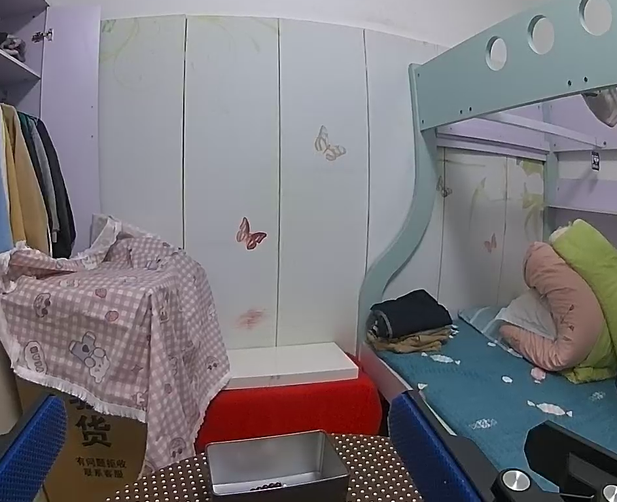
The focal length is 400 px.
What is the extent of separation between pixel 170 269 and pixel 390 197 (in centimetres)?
106.8

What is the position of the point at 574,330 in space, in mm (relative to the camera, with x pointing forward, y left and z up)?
(1284, -1033, -269)

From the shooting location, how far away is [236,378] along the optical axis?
143.9 centimetres

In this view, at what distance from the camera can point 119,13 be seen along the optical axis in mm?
1441

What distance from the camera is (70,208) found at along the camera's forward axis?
1.38 meters

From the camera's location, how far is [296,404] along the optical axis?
4.745 ft

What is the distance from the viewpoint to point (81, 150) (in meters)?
1.41

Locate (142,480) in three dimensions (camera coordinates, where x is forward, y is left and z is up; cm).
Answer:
(41.6, 19.8, -28.7)

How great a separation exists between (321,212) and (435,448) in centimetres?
169.9

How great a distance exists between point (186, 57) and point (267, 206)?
0.74 metres

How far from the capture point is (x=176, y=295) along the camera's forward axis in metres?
1.10

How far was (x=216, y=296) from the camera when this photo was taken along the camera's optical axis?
169.6cm

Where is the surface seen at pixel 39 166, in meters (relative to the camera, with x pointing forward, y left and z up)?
(1.163, 0.915, 0.317)

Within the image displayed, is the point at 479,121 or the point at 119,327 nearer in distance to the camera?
the point at 119,327

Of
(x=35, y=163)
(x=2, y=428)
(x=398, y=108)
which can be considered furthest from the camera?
(x=398, y=108)

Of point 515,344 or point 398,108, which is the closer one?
point 515,344

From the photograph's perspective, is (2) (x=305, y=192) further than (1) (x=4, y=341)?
Yes

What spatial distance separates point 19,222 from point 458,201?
1860mm

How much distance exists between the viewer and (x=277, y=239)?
1734mm

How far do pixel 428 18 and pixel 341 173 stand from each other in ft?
3.33

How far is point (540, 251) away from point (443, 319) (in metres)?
0.54

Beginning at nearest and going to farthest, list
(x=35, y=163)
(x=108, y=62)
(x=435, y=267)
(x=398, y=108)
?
(x=35, y=163), (x=108, y=62), (x=398, y=108), (x=435, y=267)

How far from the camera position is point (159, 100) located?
153.9cm
